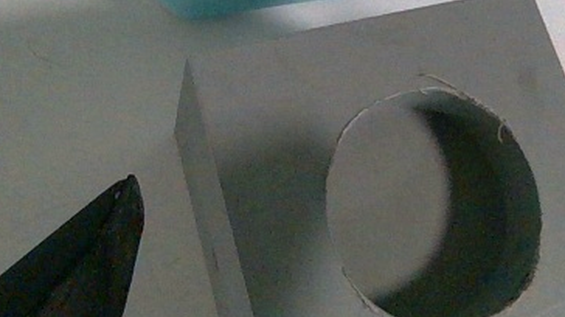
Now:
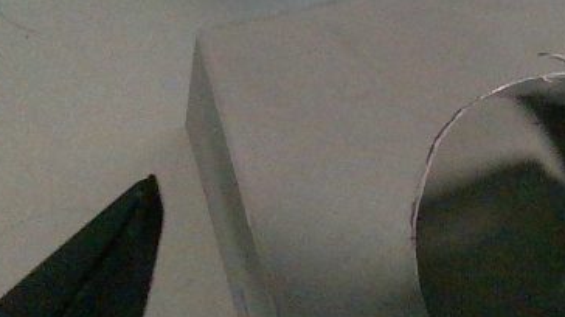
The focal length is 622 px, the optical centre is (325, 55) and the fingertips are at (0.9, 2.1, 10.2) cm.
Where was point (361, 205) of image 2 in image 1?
[290, 176]
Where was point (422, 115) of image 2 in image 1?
[336, 114]
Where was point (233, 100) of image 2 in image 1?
[208, 108]
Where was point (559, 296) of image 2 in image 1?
[431, 244]
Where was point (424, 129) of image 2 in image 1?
[336, 124]
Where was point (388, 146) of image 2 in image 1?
[311, 135]
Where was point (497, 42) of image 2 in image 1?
[390, 66]
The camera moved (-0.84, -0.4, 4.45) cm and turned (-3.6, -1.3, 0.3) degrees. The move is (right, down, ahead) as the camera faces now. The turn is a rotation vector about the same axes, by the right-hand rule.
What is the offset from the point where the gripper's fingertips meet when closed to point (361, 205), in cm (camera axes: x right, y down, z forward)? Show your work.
Match in image 1: (290, 176)
Lens distortion: small
With the camera's turn undone = (290, 176) rotated by (3.6, 1.3, -0.3) degrees = (305, 136)
Disparity in y = 136 − 205 = -69 px
Pixels from centre = 136 − 55 = 81 px
Depth = (focal length × move down − pixels from centre × move ahead) ÷ disparity = (622 × (-0.4) − 81 × 4.45) ÷ (-69) = (-248.8 − 360.45) ÷ (-69) = -609.25 ÷ (-69) = 8.8 cm
Right of the camera = (x − centre x) × depth ÷ focal length = (361 − 325) × 8.8 ÷ 622 = 0.5 cm
Down from the camera = (y − centre y) × depth ÷ focal length = (205 − 55) × 8.8 ÷ 622 = 2.1 cm
From the fingertips = (right, down, depth) − fingertips = (0.5, 2.1, 8.8) − (0.9, 2.1, 10.2) = (-0.4, 0.0, -1.4) cm
If I closed now, would that point be between the fingertips? yes
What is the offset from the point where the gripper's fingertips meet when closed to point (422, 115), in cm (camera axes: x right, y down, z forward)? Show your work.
Match in image 1: (336, 114)
Lens distortion: small
With the camera's turn undone = (336, 114) rotated by (3.6, 1.3, -0.3) degrees = (350, 75)
Disparity in x = 350 − 422 = -72 px
Pixels from centre = 350 − 325 = 25 px
Depth = (focal length × move right − pixels from centre × move ahead) ÷ disparity = (622 × (-0.84) − 25 × 4.45) ÷ (-72) = (-522.48 − 111.25) ÷ (-72) = -633.73 ÷ (-72) = 8.8 cm
Right of the camera = (x − centre x) × depth ÷ focal length = (422 − 325) × 8.8 ÷ 622 = 1.4 cm
Down from the camera = (y − centre y) × depth ÷ focal length = (115 − 55) × 8.8 ÷ 622 = 0.8 cm
From the fingertips = (right, down, depth) − fingertips = (1.4, 0.8, 8.8) − (0.9, 2.1, 10.2) = (0.5, -1.3, -1.4) cm
If I closed now, would that point be between the fingertips? no
